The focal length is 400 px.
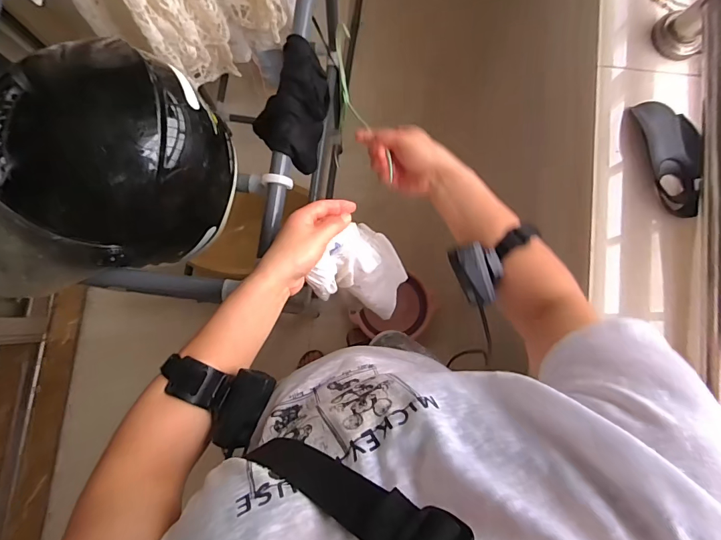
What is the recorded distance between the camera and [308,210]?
0.455 meters

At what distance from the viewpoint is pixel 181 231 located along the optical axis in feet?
1.664

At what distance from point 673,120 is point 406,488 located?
61.1cm

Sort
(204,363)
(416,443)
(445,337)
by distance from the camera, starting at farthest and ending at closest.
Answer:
(445,337) > (204,363) > (416,443)

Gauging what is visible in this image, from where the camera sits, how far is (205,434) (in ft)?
1.209

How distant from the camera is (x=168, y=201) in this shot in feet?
1.569

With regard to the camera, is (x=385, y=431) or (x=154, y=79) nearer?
(x=385, y=431)

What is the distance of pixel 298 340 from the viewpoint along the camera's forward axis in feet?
4.839

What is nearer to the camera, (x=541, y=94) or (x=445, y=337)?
(x=541, y=94)

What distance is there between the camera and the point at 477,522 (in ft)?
0.658

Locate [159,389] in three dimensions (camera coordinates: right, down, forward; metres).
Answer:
(-0.182, 0.109, 0.361)

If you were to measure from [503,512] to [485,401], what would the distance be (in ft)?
0.304

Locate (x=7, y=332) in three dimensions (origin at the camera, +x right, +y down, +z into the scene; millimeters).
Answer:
(-1282, 229, 1449)

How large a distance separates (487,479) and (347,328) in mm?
1272

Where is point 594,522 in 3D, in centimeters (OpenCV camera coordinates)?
(10.9, 11.8, 18.4)

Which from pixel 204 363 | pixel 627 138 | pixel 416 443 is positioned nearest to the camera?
pixel 416 443

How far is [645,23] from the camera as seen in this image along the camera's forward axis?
57.6 cm

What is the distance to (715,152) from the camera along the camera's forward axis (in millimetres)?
465

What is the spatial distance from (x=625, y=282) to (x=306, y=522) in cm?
62.0

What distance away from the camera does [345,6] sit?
1.771 metres

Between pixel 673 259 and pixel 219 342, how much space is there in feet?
1.879

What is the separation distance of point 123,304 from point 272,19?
121.0 cm
